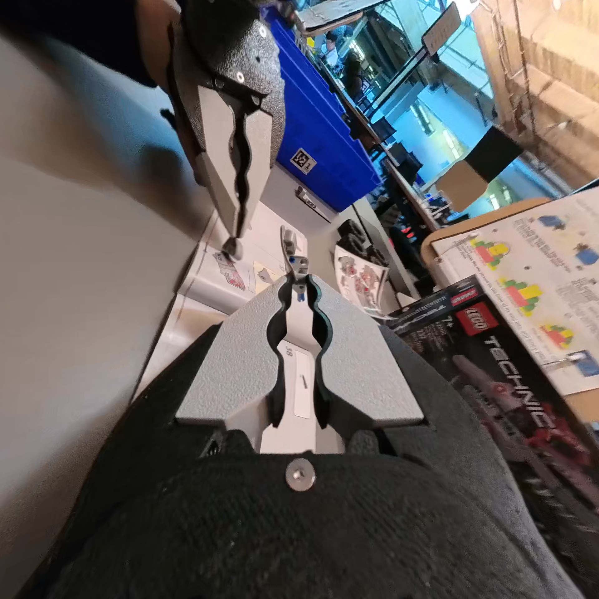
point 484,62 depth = 4.715 m.
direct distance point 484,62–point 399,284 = 6.856 m.
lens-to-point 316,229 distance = 0.411 m.
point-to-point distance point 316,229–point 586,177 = 7.264 m.
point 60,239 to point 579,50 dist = 6.321 m.
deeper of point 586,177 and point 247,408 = Point 586,177.
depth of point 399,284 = 0.582 m.
